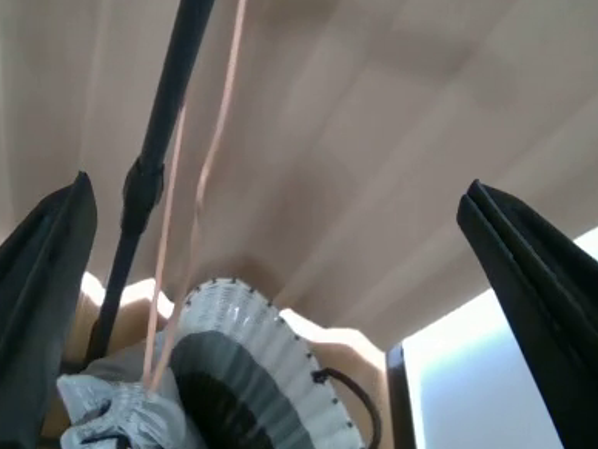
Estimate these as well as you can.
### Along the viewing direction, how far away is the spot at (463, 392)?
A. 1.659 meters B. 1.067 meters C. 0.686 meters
B. 1.067 meters

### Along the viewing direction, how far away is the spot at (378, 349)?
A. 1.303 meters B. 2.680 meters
A. 1.303 meters

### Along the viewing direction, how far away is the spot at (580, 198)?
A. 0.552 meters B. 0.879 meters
B. 0.879 meters

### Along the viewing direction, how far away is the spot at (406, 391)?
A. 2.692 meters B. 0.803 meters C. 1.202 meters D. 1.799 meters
C. 1.202 meters

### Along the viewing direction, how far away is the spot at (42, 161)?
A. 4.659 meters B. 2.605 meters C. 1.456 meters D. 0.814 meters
D. 0.814 meters

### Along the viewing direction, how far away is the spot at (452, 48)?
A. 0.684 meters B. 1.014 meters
A. 0.684 meters

